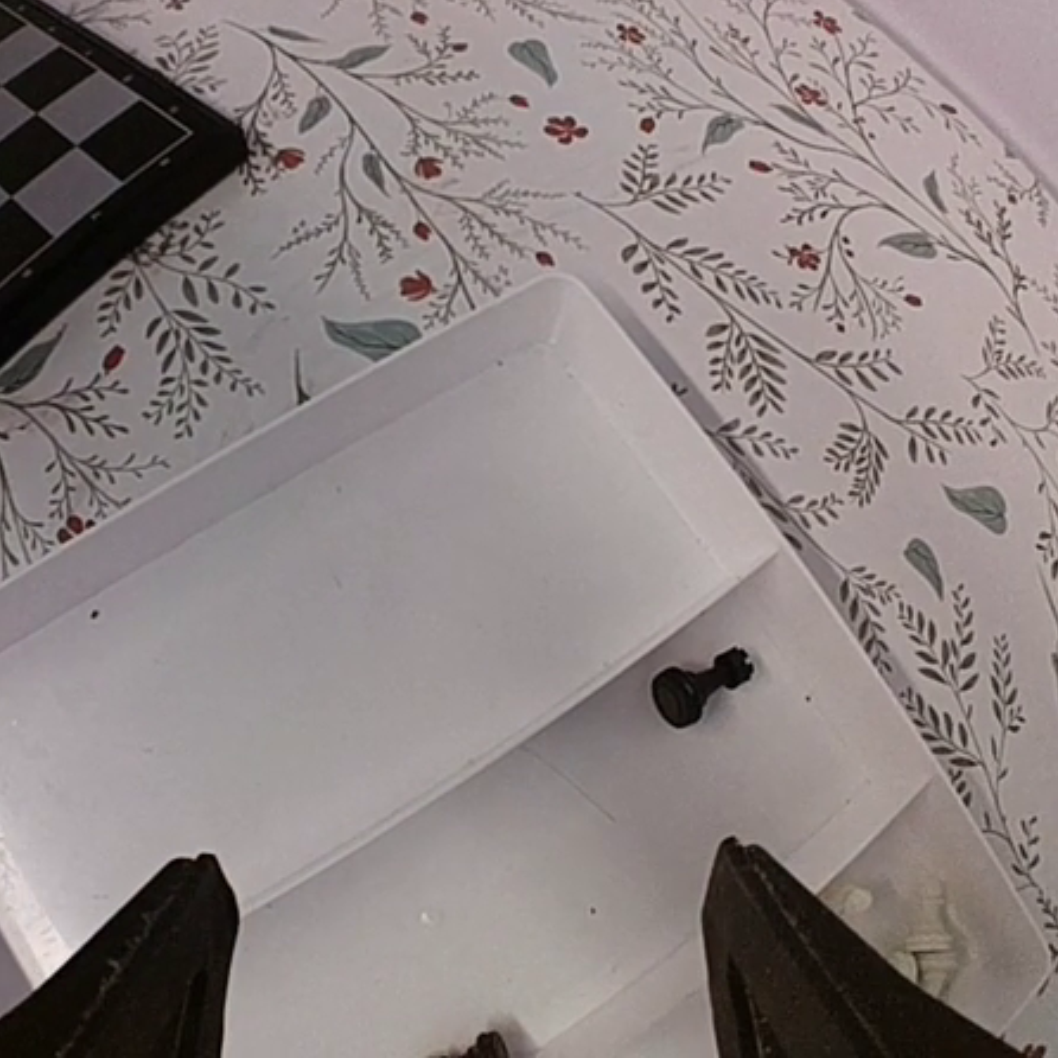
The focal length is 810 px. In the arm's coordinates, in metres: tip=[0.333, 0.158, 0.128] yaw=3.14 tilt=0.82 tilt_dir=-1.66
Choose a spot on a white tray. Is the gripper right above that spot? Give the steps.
White tray: pixel (285, 667)
Going straight down, the gripper lands at: (427, 839)
Error right in the picture ≈ -0.039 m
Error up in the picture ≈ 0.048 m
Picture right, in the arm's axes = (cos(yaw), sin(yaw)) = (cos(3.14), sin(3.14)) = (-1.000, 0.002)
Picture up, in the arm's axes = (-sin(yaw), cos(yaw)) = (-0.002, -1.000)
Move = error right · picture right + error up · picture up = -0.039 · (-1.000, 0.002) + 0.048 · (-0.002, -1.000) = (0.039, -0.048) m
New position = tip + move = (0.333, 0.158) + (0.039, -0.048) = (0.372, 0.110) m
Length of the move = √(0.039² + (-0.048)²) = 0.062 m
Lined up (within 0.02 m)? 0.062 ≥ 0.02, so no
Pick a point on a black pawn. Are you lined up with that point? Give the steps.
Black pawn: pixel (679, 691)
Going straight down, the gripper lands at: (427, 839)
Error right in the picture ≈ 0.069 m
Error up in the picture ≈ 0.037 m
Picture right, in the arm's axes = (cos(yaw), sin(yaw)) = (cos(3.14), sin(3.14)) = (-1.000, 0.002)
Picture up, in the arm's axes = (-sin(yaw), cos(yaw)) = (-0.002, -1.000)
Move = error right · picture right + error up · picture up = 0.069 · (-1.000, 0.002) + 0.037 · (-0.002, -1.000) = (-0.069, -0.037) m
New position = tip + move = (0.333, 0.158) + (-0.069, -0.037) = (0.264, 0.121) m
Length of the move = √((-0.069)² + (-0.037)²) = 0.078 m
Lined up (within 0.02 m)? 0.078 ≥ 0.02, so no
